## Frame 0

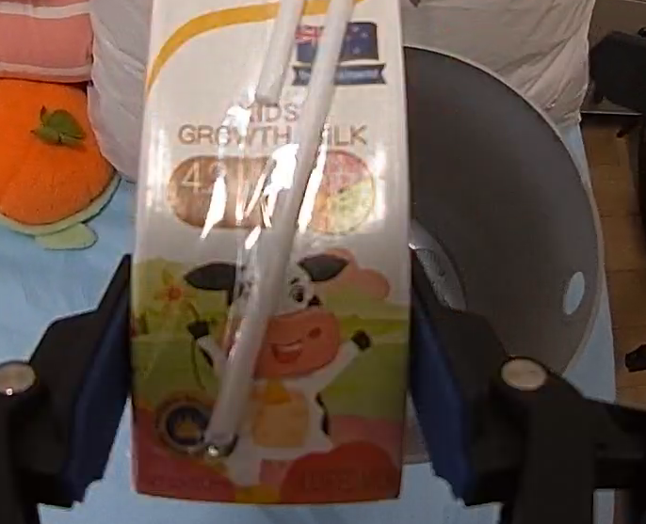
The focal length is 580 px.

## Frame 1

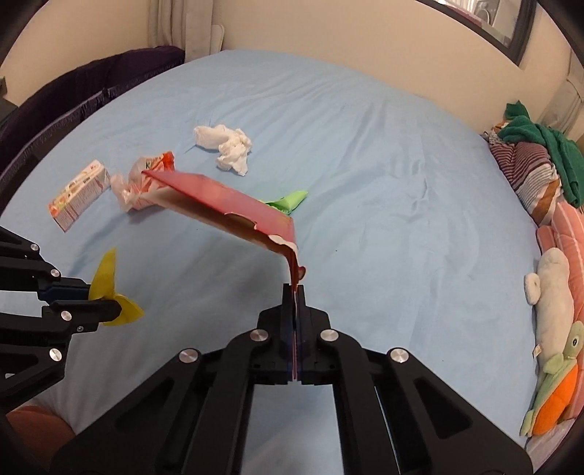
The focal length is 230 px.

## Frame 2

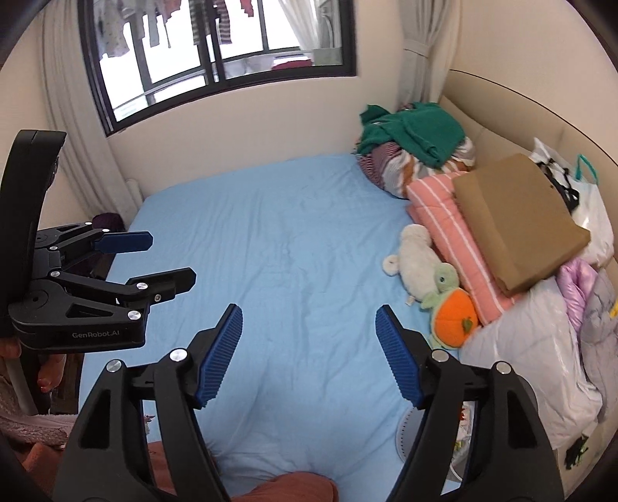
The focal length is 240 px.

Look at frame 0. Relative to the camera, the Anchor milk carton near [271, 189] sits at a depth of 96 millimeters.
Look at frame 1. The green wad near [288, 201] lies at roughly 262 millimeters from the camera.
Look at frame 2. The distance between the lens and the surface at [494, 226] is 490 millimeters.
